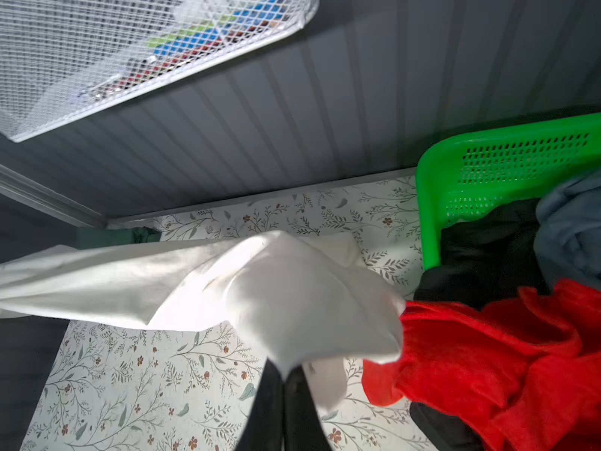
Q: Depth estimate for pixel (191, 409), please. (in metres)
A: 0.442 metres.
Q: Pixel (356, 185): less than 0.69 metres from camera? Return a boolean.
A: True
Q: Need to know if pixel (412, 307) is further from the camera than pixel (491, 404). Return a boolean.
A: True
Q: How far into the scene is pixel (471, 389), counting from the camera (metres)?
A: 0.237 metres.
